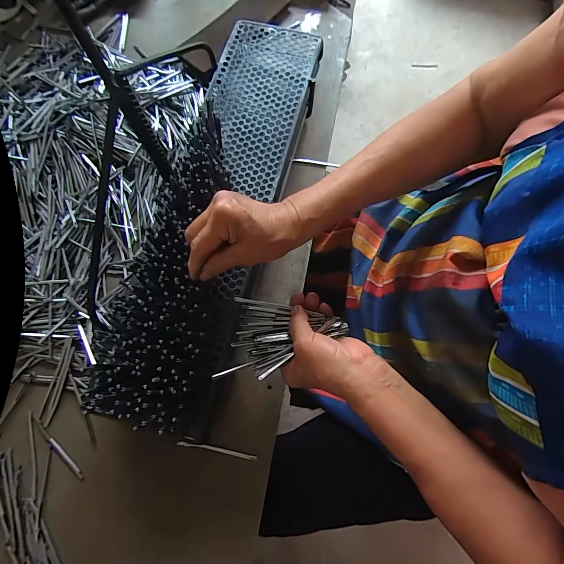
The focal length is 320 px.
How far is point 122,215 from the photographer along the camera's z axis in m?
0.498

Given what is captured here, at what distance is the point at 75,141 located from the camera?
50.8 centimetres

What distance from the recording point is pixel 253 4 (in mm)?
607

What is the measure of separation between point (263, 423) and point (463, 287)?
30.4 cm

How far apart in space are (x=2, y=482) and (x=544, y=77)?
2.282 feet

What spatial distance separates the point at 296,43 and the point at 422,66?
3.344 ft

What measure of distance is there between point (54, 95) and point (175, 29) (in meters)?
0.259

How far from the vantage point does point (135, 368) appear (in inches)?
13.01

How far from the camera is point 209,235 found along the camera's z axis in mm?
297

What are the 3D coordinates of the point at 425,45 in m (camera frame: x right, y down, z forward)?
(0.567, -0.936, 1.265)

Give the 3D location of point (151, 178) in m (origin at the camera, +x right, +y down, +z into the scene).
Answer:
(-0.210, -0.167, 0.516)

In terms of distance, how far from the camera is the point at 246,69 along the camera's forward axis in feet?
1.629

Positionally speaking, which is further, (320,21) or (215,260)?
(320,21)

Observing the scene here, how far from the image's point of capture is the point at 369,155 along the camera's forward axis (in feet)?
1.057

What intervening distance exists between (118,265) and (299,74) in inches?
15.72

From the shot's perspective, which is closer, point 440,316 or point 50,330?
point 440,316

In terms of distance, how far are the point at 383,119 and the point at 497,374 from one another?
45.65 inches

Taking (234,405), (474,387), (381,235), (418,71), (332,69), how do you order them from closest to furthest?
(474,387)
(234,405)
(381,235)
(332,69)
(418,71)

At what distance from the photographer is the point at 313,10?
62.6 cm

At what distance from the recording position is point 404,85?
4.018 feet

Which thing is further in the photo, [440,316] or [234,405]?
[234,405]

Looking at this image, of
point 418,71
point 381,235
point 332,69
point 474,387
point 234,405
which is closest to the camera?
point 474,387

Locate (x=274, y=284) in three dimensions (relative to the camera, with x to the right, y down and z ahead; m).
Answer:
(-0.011, 0.004, 0.473)
